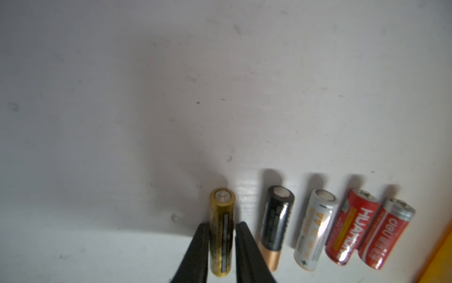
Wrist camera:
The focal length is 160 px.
### I need to point straight at the gold battery at (x=222, y=220). How much left/right, how much up/down? No need to be exact. Write numbers in words.
Left by zero centimetres, up by two centimetres.

